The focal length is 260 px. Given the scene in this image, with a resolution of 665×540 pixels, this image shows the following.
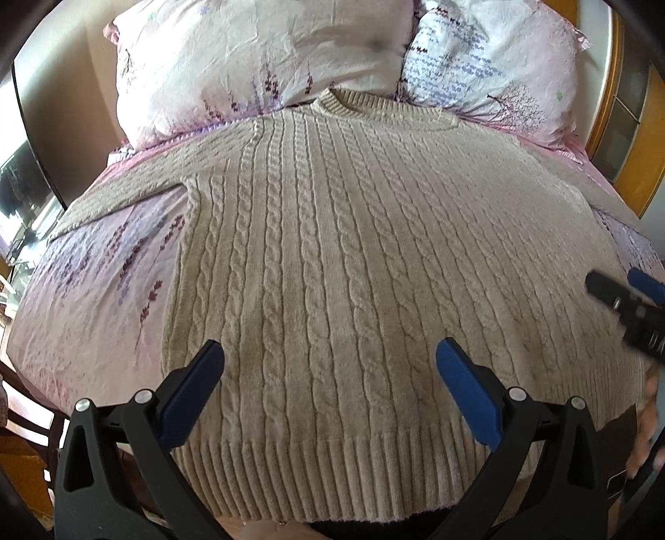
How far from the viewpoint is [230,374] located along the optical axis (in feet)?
0.402

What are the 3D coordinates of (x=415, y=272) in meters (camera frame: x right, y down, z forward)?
(0.054, 0.001, 0.159)

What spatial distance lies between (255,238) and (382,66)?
1.148ft

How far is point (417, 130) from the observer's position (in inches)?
12.01

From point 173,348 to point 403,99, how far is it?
480 mm

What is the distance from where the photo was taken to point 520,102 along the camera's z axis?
0.938 ft

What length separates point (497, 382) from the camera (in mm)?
70

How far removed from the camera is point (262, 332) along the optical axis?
138 mm

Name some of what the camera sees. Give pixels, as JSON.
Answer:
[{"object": "beige cable-knit sweater", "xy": [333, 258]}, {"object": "bed sheet", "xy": [91, 291]}, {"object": "dark chair", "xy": [25, 415]}]

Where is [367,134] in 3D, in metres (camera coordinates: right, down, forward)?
(0.046, -0.173, 0.289)

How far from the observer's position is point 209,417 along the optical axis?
0.107m

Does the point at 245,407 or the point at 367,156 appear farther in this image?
the point at 367,156

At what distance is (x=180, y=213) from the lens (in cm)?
22.1

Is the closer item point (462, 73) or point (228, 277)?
point (228, 277)

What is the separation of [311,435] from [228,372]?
0.056 m

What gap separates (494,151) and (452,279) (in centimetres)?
26.8

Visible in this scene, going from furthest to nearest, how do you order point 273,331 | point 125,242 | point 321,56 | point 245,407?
point 321,56
point 125,242
point 273,331
point 245,407

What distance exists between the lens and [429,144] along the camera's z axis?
0.274m
